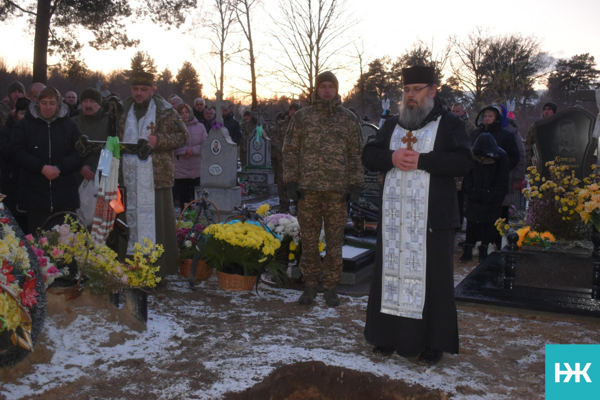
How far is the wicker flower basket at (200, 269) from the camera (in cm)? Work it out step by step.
Opposite edges: (179, 265), (212, 271)
Real size ≈ 40.3 cm
Size in pixels = √((212 - 179)² + (271 - 265)²) = 34 px
Focal length ≈ 540 px
Distance from the camera = focal length · real size / size in pixels = 540 · 40.3 / 34 = 640.1 cm
